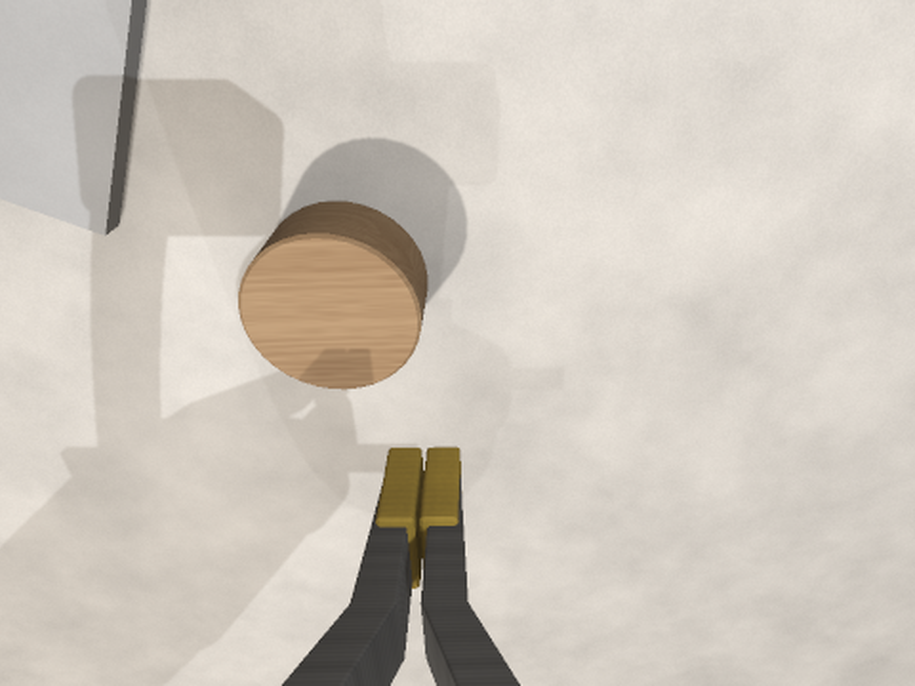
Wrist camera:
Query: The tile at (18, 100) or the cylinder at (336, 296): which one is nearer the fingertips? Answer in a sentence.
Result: Of the tile at (18, 100) and the cylinder at (336, 296), the one the claw is nearest to is the cylinder.
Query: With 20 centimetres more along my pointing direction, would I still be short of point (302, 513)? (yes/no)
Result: no
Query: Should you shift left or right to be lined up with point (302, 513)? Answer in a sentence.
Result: With respect to the fingers, point (302, 513) is located on the left.
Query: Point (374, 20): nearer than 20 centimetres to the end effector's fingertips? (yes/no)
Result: yes
